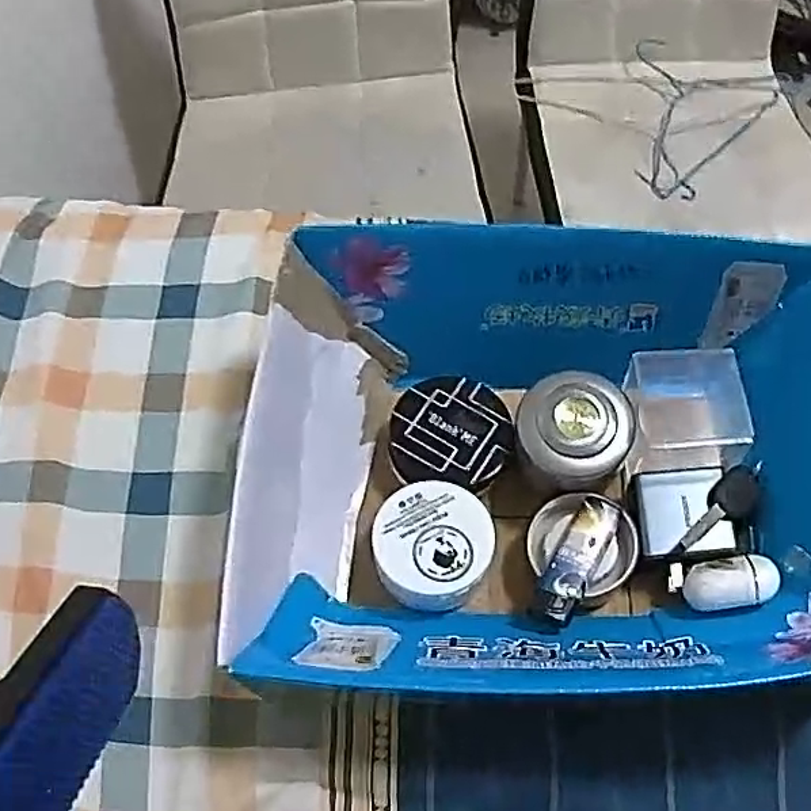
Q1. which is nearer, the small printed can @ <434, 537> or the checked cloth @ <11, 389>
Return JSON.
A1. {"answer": "small printed can"}

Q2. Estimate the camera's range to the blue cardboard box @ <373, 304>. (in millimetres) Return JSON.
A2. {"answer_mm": 513}

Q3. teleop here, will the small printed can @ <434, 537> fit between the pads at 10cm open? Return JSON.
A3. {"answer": true}

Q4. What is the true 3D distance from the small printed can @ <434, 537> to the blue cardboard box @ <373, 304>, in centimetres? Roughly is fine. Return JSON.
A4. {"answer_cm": 15}

